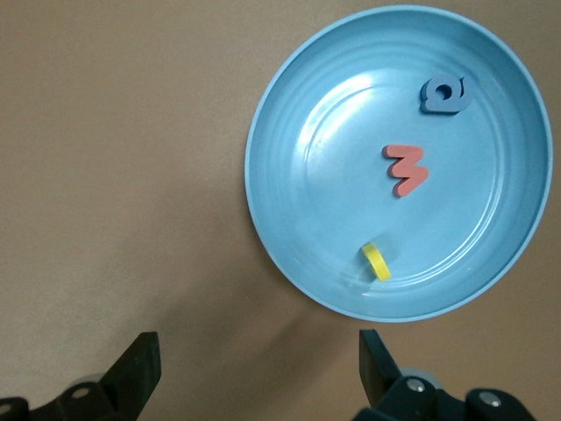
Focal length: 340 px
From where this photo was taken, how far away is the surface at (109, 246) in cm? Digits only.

23.3

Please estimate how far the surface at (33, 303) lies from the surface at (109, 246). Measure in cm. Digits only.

6.8

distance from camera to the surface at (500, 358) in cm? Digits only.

26.0

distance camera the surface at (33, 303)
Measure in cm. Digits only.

23.5

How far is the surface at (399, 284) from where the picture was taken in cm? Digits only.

24.0

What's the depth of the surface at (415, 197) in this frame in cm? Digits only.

23.7

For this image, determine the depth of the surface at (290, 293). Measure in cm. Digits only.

24.4

